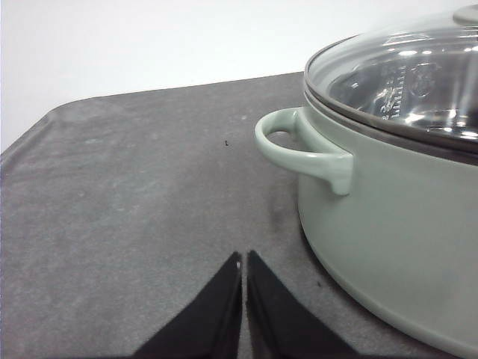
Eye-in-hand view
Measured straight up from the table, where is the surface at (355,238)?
7.3 cm
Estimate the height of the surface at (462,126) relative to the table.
6.0 cm
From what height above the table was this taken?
21.3 cm
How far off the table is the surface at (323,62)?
14.1 cm
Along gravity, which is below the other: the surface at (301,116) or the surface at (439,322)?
the surface at (439,322)
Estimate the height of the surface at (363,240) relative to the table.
7.5 cm
